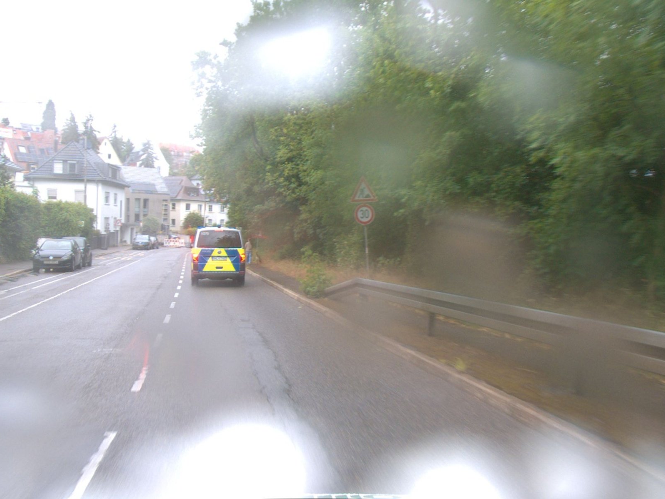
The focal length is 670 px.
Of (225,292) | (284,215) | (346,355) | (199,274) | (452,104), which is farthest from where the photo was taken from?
(284,215)

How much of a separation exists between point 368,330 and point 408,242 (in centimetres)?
1027

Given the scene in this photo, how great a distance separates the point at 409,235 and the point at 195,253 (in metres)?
7.04

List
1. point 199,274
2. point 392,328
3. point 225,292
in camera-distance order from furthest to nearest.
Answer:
point 199,274 > point 225,292 > point 392,328

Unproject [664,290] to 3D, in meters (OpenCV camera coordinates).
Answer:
(4.73, 0.56, 9.70)

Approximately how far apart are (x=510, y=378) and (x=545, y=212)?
6610mm

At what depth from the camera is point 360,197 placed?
2021cm

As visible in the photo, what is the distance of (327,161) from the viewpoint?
84.3 ft

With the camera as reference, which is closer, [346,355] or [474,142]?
[346,355]

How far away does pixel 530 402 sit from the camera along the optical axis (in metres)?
5.94

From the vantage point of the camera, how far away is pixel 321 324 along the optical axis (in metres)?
12.6

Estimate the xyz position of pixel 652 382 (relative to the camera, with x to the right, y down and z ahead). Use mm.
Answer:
(3286, 1300, 6998)

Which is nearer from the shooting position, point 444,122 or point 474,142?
point 474,142

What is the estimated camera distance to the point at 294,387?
281 inches

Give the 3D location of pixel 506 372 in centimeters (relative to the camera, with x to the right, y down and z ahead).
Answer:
(185, 125, 721)

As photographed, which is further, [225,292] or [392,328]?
[225,292]

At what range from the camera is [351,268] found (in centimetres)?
2378

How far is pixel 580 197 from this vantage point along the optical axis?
1118 cm

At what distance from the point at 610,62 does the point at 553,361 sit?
3.48 meters

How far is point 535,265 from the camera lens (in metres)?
13.3

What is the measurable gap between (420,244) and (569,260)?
855 centimetres

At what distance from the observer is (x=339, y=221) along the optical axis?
28.7 metres

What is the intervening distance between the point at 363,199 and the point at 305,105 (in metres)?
8.85
